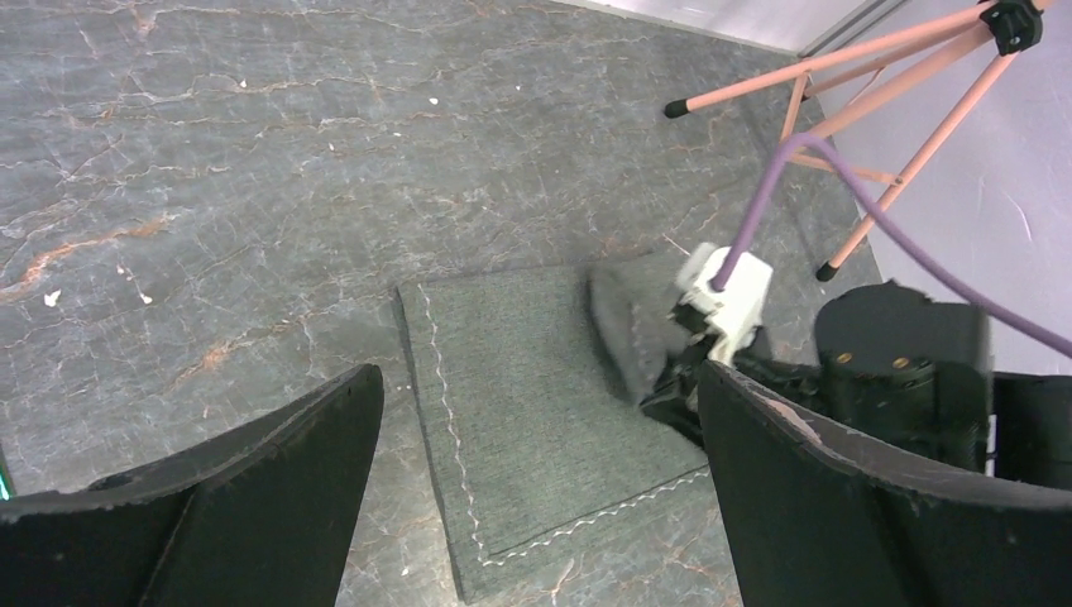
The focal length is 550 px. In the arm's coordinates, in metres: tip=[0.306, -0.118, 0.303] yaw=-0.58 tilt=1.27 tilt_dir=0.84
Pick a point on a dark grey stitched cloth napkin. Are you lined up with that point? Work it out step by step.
Dark grey stitched cloth napkin: pixel (560, 468)
Where the gripper would land if it went straight down: (358, 456)
Offset right in the picture ≈ 0.167 m
Offset up in the picture ≈ -0.004 m
Picture right, in the arm's axes = (cos(yaw), sin(yaw)) = (cos(-0.58), sin(-0.58)) = (0.836, -0.548)
Picture up, in the arm's axes = (-sin(yaw), cos(yaw)) = (0.548, 0.836)
Move = offset right * picture right + offset up * picture up = 0.167 * (0.836, -0.548) + (-0.004) * (0.548, 0.836) = (0.137, -0.095) m
Goal = tip + move = (0.306, -0.118) + (0.137, -0.095) = (0.443, -0.213) m
Length of the move = sqrt(0.137^2 + (-0.095)^2) = 0.167 m
Lined up (within 0.02 m)? 0.167 >= 0.02, so no
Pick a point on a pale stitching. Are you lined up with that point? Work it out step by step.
Pale stitching: pixel (671, 486)
Where the gripper would land if it went straight down: (358, 456)
Offset right in the picture ≈ 0.285 m
Offset up in the picture ≈ -0.017 m
Picture right, in the arm's axes = (cos(yaw), sin(yaw)) = (cos(-0.58), sin(-0.58)) = (0.836, -0.548)
Picture up, in the arm's axes = (-sin(yaw), cos(yaw)) = (0.548, 0.836)
Move = offset right * picture right + offset up * picture up = 0.285 * (0.836, -0.548) + (-0.017) * (0.548, 0.836) = (0.229, -0.170) m
Goal = tip + move = (0.306, -0.118) + (0.229, -0.170) = (0.535, -0.288) m
Length of the move = sqrt(0.229^2 + (-0.170)^2) = 0.285 m
Lined up (within 0.02 m)? 0.285 >= 0.02, so no
